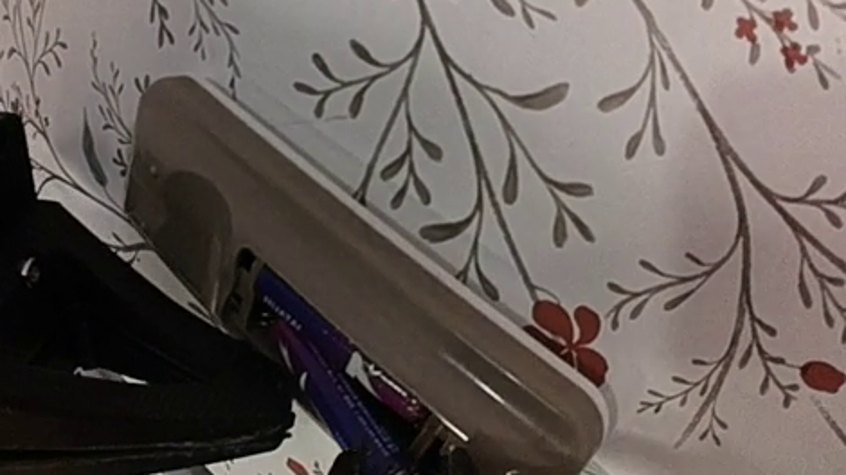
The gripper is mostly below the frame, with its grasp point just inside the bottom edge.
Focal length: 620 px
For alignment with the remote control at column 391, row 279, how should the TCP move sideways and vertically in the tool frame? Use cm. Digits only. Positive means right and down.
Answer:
-0.2, -2.0
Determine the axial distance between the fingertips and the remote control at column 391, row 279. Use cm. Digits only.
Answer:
2.8
